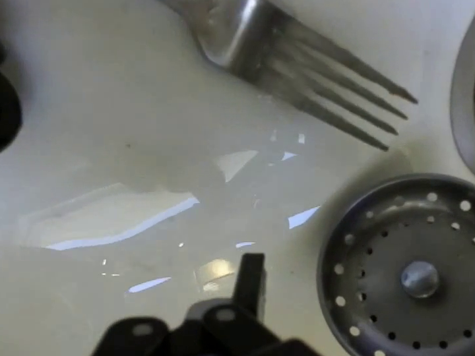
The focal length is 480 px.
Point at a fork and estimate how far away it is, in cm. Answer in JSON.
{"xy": [254, 41], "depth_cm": 16.3}
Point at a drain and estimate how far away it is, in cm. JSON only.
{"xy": [422, 235], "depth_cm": 20.0}
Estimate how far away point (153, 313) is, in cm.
20.1
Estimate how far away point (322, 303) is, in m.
0.200
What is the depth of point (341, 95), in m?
0.184
